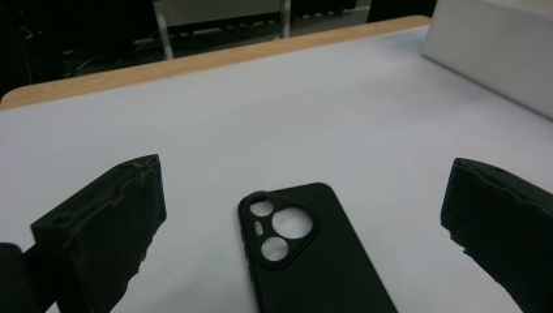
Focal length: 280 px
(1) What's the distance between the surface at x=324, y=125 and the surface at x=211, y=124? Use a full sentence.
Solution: The actual distance between the surface at x=324, y=125 and the surface at x=211, y=124 is close to 11.7 centimeters.
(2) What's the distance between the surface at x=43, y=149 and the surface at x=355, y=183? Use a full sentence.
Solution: The actual distance between the surface at x=43, y=149 and the surface at x=355, y=183 is close to 28.4 centimeters.
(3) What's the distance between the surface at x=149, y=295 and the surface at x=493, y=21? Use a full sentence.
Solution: The actual distance between the surface at x=149, y=295 and the surface at x=493, y=21 is close to 44.6 centimeters.
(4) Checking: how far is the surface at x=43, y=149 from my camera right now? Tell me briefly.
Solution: The surface at x=43, y=149 is at a depth of 25.8 centimeters.
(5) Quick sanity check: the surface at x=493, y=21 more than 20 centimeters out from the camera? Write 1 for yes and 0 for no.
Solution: 1
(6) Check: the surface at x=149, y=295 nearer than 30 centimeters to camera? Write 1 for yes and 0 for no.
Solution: 1
